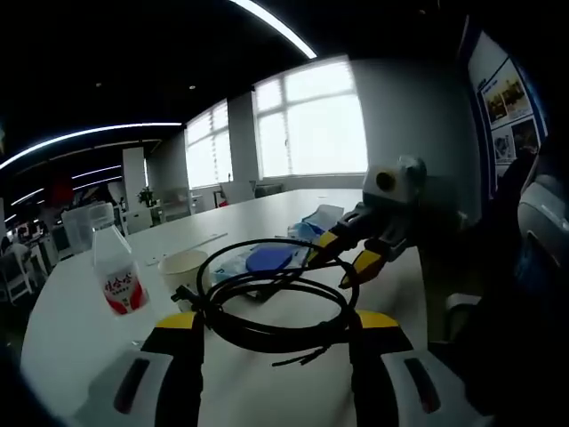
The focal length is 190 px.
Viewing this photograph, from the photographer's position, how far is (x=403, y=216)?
0.218 metres

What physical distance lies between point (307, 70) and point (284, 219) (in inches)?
110.58

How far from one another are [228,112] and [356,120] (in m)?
2.555

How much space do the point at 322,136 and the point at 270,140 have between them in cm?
93.5

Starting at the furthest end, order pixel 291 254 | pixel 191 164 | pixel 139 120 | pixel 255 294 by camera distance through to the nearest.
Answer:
pixel 191 164, pixel 139 120, pixel 291 254, pixel 255 294

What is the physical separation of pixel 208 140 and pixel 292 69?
2528mm

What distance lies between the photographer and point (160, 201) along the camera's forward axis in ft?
7.640

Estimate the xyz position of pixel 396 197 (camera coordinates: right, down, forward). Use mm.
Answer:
(152, -38, 211)

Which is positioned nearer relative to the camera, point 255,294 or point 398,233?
point 398,233

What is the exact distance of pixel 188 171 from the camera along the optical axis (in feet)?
15.155

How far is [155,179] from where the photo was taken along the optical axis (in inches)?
210.17

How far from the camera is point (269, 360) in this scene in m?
0.160

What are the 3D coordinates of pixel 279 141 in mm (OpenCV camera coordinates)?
(-20, -1361, 2827)

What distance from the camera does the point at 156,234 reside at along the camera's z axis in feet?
2.447

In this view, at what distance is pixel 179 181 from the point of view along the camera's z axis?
4796mm

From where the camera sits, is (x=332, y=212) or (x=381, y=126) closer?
(x=332, y=212)

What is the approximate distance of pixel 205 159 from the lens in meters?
4.068

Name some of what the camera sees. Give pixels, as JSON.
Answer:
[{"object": "coiled cable", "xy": [270, 302]}]
